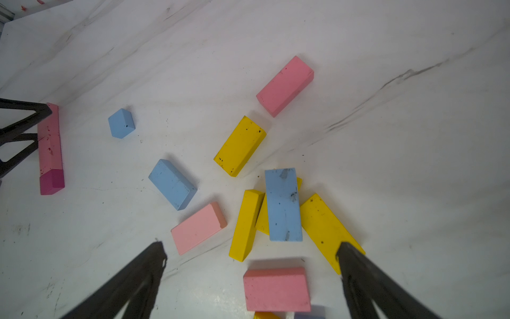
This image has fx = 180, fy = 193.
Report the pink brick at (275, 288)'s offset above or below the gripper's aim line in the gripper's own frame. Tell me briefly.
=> You'd move 9.4cm down.
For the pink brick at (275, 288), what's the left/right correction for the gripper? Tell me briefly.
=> Maybe 2.4cm to the right.
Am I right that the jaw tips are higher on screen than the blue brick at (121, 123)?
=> No.
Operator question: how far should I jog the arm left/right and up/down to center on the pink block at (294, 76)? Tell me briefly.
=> 4.9cm to the right and 7.0cm up, roughly.
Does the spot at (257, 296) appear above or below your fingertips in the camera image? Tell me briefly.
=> The spot at (257, 296) appears below the fingertips in the camera image.
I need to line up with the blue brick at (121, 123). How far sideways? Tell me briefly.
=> Just about 18.6cm to the left.
